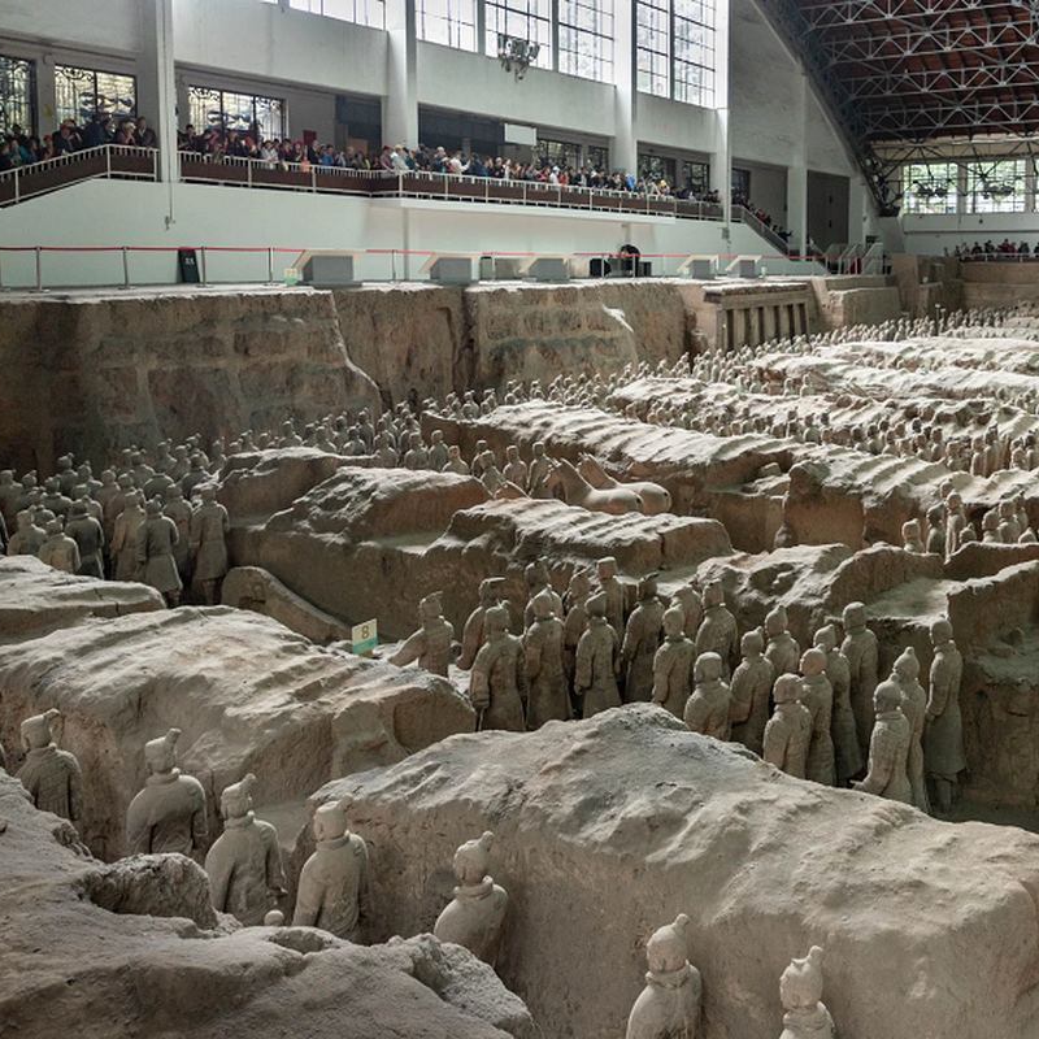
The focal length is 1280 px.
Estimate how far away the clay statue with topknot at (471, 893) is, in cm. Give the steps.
Endpoints: (490, 831), (459, 945)
Physical span: about 34.0 cm
Span in the image = sqrt((490 - 459)^2 + (945 - 831)^2) = 118 px
Depth = focal length * physical span / span in the image = 1280 * 34.0 / 118 = 368.8 cm
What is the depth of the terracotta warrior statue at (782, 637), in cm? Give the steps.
Endpoints: (770, 610), (795, 673)
Physical span: about 31.4 cm
Span in the image = sqrt((795 - 770)^2 + (673 - 610)^2) = 68 px
Depth = focal length * physical span / span in the image = 1280 * 31.4 / 68 = 591.1 cm
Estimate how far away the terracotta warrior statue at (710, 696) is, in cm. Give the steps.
Endpoints: (710, 651), (705, 735)
Physical span: about 36.5 cm
Span in the image = sqrt((710 - 705)^2 + (735 - 651)^2) = 84 px
Depth = focal length * physical span / span in the image = 1280 * 36.5 / 84 = 556.2 cm
